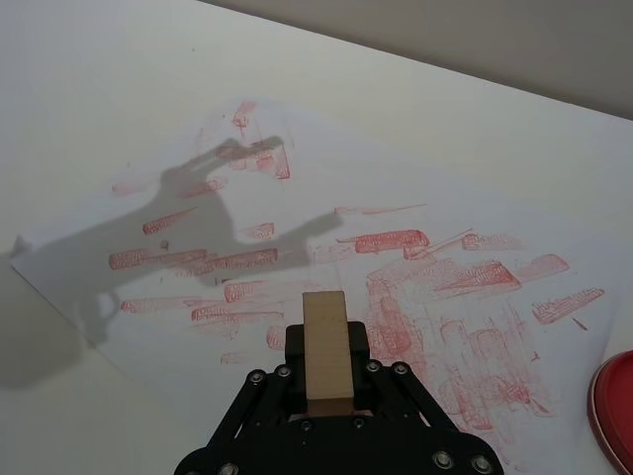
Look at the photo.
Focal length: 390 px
Q1. Find the difference in distance from the camera, pixel (106, 353) versus pixel (279, 391).
A1. ~10.2 centimetres.

Q2. Which sits in front relative to the camera, the stamp seen at (325, 323) or pixel (199, 99)?
A2. The stamp seen at (325, 323).

Q3. Work out how far pixel (23, 277) is from the camera's viewpoint.
A3. ~27.6 centimetres.

